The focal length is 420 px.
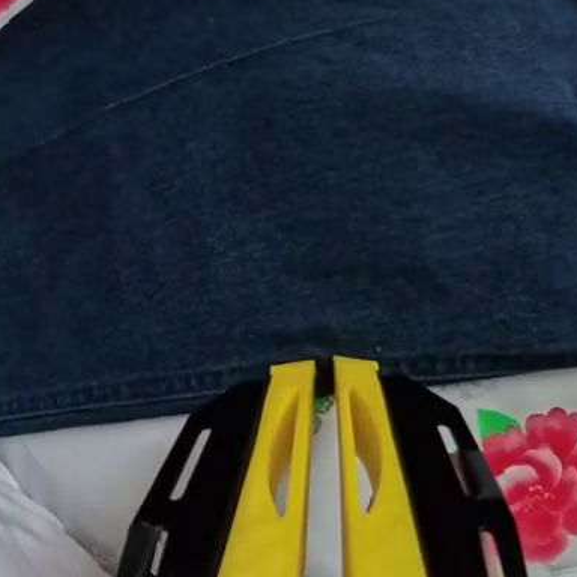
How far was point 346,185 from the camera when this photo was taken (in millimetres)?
217

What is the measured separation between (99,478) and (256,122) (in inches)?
9.24

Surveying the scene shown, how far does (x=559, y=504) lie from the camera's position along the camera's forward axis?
20.3 cm

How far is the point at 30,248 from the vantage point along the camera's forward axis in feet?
0.784

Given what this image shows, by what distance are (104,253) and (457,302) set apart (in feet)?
0.638

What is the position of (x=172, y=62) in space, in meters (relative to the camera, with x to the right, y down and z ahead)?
(-0.067, -0.135, 0.230)

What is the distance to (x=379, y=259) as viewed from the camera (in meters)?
0.214

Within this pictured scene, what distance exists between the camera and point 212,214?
0.224 m

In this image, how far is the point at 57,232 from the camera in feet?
0.775

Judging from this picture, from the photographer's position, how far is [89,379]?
0.229 metres

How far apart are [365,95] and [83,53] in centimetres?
18.0

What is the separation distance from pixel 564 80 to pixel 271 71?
0.538 feet

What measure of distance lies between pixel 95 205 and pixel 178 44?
10.6 cm

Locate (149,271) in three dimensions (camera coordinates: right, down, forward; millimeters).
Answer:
(-76, -11, 226)

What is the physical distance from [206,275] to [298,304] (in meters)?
0.051

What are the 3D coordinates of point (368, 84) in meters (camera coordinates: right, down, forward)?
(0.042, -0.110, 0.215)

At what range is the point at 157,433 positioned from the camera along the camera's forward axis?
0.766 feet

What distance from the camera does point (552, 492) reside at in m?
0.204
